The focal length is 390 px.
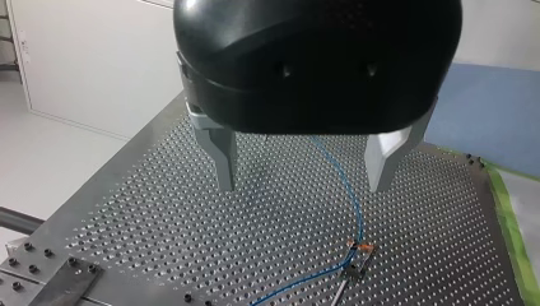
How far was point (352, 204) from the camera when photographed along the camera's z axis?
783mm

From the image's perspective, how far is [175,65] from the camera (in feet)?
5.357

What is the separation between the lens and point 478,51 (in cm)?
137.2

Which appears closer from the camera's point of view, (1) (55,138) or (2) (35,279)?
(2) (35,279)

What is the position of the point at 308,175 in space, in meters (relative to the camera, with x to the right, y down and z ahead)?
(0.074, 0.022, 0.834)

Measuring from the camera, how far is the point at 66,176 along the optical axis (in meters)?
1.670

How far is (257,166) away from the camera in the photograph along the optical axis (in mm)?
823

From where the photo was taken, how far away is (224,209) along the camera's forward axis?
0.700m

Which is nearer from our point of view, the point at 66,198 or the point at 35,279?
the point at 35,279

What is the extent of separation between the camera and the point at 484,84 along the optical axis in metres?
1.307

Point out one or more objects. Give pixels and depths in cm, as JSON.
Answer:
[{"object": "small clip", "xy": [357, 250], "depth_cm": 49.8}]

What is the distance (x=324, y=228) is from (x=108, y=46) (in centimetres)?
138.3

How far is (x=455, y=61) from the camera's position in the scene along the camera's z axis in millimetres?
1410

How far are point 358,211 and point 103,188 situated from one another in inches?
18.75

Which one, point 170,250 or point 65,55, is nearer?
point 170,250

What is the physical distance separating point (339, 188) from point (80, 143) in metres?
1.500

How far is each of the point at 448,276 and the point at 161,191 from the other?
20.91 inches

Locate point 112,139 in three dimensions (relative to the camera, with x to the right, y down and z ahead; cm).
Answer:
(-80.8, -12.7, 193.9)
